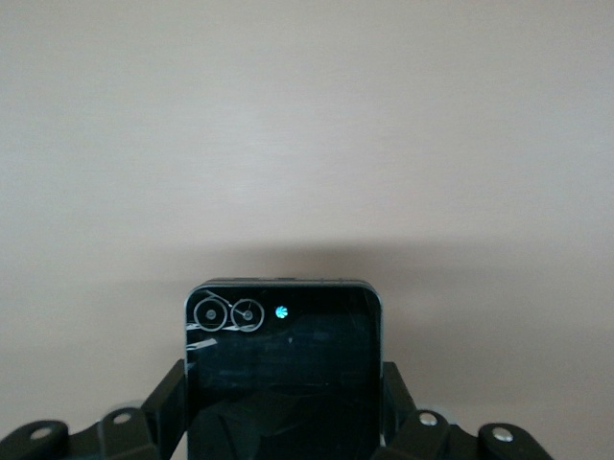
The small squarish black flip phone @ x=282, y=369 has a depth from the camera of 0.13 meters.
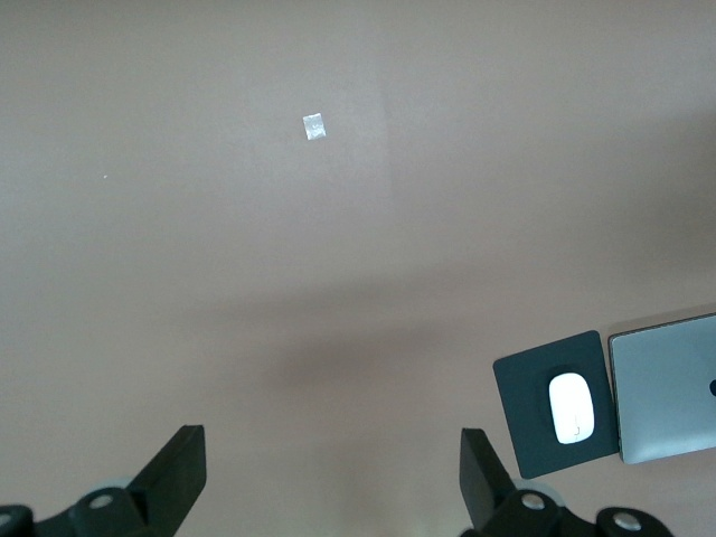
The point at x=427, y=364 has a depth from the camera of 0.63 meters.
